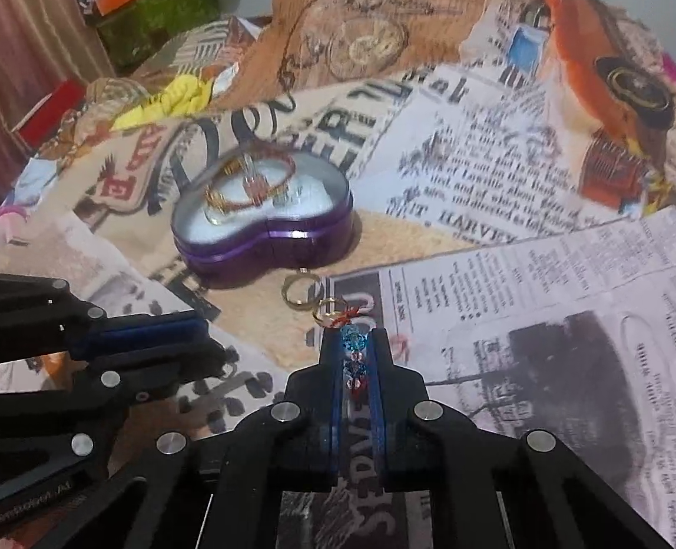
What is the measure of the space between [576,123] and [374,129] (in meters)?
0.26

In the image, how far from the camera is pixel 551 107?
298mm

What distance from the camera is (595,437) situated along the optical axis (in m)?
0.12

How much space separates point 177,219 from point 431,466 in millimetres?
172

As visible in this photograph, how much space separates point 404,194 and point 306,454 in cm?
18.0

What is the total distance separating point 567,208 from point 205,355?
219 millimetres

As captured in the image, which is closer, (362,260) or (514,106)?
(362,260)

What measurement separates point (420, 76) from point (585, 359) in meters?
0.29

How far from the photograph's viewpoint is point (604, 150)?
21.6 cm

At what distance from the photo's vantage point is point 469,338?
0.16m

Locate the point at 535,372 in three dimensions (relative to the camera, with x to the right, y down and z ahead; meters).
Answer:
(0.089, 0.046, 0.143)

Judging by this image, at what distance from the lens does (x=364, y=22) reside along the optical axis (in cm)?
46.3

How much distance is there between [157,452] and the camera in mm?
64

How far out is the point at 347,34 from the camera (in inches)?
18.32

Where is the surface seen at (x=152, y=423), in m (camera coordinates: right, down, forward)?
(-0.084, 0.068, 0.139)

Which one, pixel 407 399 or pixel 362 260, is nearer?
pixel 407 399

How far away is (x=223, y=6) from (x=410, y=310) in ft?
6.18

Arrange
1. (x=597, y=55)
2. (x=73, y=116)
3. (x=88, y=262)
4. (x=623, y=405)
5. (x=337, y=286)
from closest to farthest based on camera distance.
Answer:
(x=623, y=405)
(x=337, y=286)
(x=88, y=262)
(x=597, y=55)
(x=73, y=116)

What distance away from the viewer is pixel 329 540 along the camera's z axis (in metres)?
0.10

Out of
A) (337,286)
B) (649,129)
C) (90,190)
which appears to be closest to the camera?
(337,286)

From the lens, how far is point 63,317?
11.1cm

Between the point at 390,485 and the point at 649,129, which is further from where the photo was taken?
the point at 649,129

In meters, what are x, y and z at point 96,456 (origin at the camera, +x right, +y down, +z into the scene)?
(-0.067, 0.052, 0.075)
